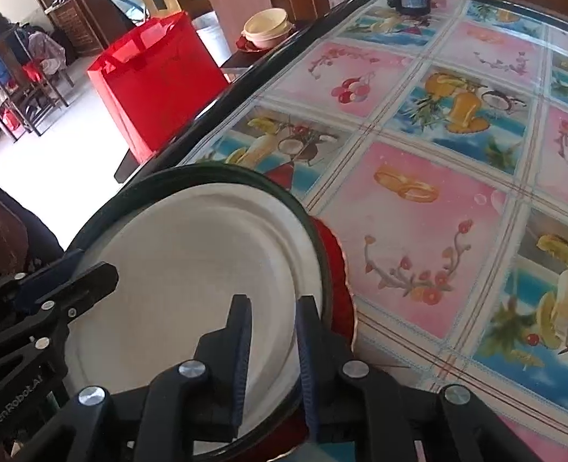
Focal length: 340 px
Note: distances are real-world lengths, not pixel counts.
Say how far the point at (17, 139) is from the point at (94, 254). No need to be exact.
3594 mm.
If you measured straight from the point at (470, 311) to the point at (491, 85) with a ruler, what would you get? No need to be exact.
250 mm.
How far back from the lens is the point at (11, 177)? No need to be exact.
2087 mm.
The point at (491, 85) is how far from the camera? No need to be exact.
285 mm.
Measure how far the point at (279, 421) and the point at (11, 177) are from each other. No need to be exact.
3045 mm.
